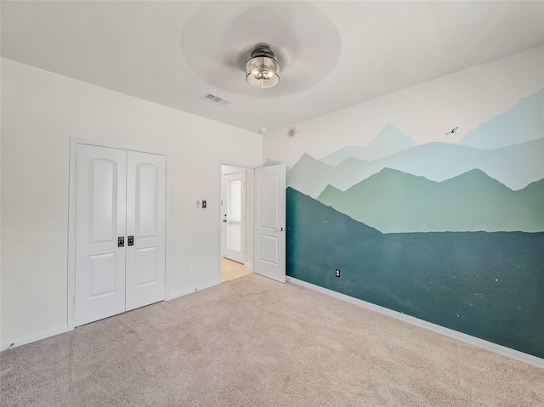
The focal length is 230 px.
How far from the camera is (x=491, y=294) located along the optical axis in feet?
7.42

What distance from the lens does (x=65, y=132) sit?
2523 millimetres

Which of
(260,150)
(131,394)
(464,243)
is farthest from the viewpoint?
(260,150)

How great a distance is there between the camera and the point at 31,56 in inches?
85.7

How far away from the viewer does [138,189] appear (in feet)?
10.0

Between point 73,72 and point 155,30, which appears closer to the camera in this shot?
point 155,30

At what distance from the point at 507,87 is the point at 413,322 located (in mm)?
2679

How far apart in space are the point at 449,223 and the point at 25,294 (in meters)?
4.53

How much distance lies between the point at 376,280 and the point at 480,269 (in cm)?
109

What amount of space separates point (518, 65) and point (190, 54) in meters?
3.11

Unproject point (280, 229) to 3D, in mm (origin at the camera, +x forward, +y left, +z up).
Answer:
(4066, -160, -472)

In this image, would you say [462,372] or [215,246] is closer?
[462,372]

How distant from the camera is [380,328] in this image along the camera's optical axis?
8.59 ft

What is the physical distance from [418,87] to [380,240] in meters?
1.94

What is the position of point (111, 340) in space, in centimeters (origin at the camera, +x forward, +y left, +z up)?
(236, 166, -142)

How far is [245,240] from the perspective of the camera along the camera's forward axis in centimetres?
509

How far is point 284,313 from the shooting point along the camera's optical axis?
9.64ft

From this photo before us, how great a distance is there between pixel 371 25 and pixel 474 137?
161 centimetres

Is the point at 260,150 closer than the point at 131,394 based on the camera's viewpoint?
No

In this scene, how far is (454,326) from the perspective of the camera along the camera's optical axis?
246 cm

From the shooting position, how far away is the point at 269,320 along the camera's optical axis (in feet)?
9.10

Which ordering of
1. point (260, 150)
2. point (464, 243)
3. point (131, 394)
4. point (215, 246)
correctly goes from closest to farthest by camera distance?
point (131, 394) < point (464, 243) < point (215, 246) < point (260, 150)

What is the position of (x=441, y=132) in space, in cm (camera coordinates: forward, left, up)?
(256, -191, 80)
